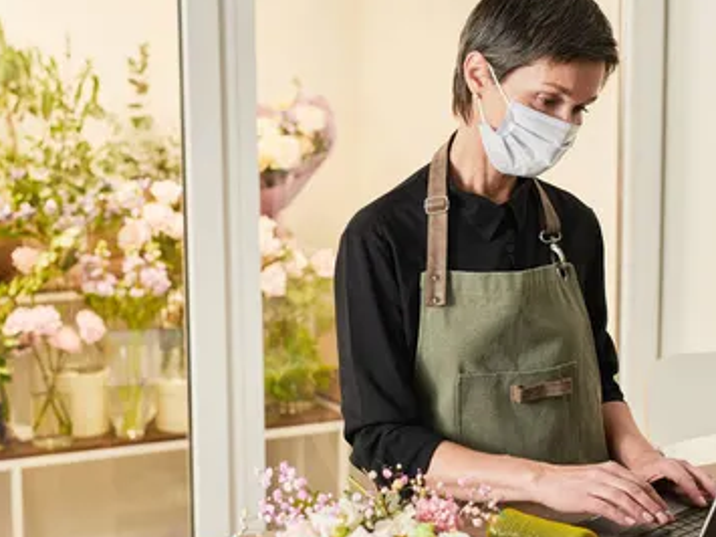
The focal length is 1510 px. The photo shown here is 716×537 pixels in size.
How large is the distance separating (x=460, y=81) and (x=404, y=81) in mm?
1555

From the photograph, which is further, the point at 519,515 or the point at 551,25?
the point at 551,25

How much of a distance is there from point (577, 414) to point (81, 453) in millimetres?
1579

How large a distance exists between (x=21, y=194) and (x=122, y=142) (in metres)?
0.26

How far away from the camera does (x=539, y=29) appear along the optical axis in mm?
2111

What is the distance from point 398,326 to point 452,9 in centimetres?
185

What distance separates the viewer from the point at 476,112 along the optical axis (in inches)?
87.4

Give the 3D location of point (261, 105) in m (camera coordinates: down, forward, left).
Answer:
(-0.39, 3.62, 0.23)

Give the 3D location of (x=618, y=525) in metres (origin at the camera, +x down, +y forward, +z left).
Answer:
(0.32, 1.88, -0.32)

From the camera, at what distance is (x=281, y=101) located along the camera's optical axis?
3.65 m

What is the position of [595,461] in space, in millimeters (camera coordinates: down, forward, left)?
(297, 2326, -368)

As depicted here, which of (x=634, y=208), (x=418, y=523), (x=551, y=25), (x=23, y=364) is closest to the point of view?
(x=418, y=523)

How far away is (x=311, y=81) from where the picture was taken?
12.0 ft

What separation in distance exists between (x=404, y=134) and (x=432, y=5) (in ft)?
1.09

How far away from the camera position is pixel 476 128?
7.34 ft

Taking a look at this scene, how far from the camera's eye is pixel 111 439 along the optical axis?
140 inches

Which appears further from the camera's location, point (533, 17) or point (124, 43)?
point (124, 43)

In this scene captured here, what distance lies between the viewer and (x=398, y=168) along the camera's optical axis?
3803mm

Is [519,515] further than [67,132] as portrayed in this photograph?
No

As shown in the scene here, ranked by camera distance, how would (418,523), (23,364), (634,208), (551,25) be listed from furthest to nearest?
1. (634,208)
2. (23,364)
3. (551,25)
4. (418,523)

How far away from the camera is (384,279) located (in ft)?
7.11

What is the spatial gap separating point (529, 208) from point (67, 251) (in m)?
1.44

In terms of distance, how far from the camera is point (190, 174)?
3511 millimetres
